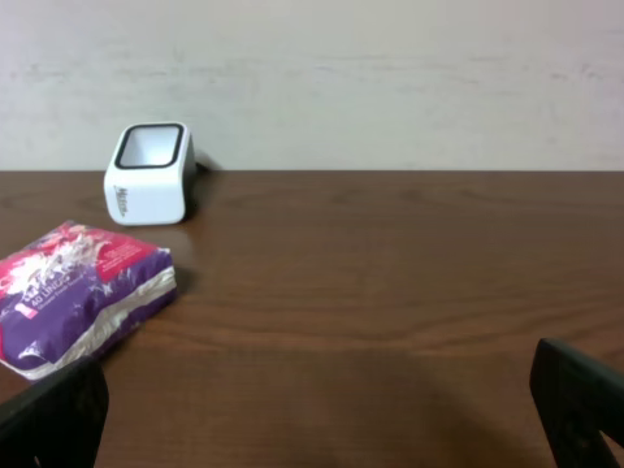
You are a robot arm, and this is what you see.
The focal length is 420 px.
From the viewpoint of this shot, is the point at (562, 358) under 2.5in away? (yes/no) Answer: no
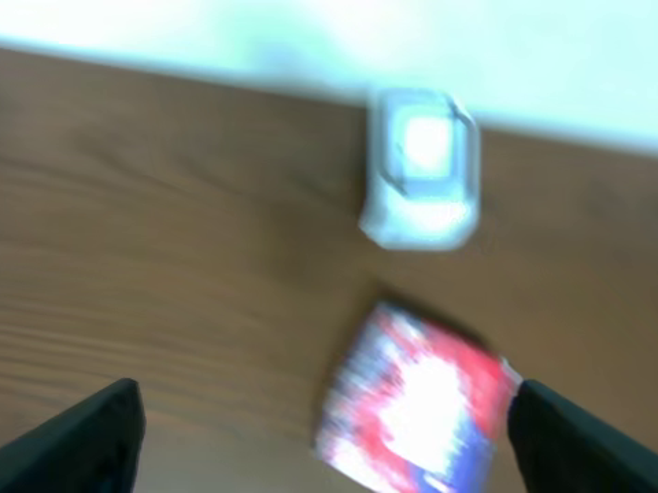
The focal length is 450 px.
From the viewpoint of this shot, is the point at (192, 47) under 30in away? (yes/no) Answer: yes
